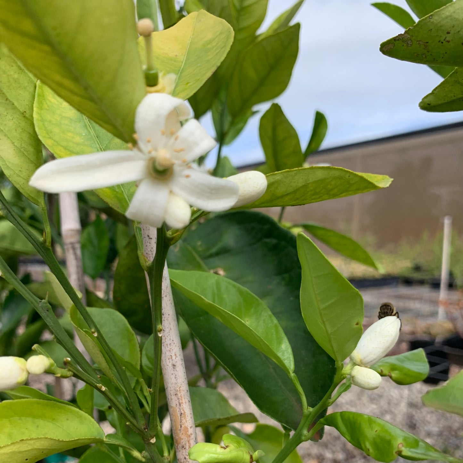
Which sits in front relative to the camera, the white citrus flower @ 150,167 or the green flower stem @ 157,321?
white citrus flower

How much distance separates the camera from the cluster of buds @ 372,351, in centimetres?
15.2

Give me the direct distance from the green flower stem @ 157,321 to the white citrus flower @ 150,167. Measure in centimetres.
4.3

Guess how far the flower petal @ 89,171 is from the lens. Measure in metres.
0.110

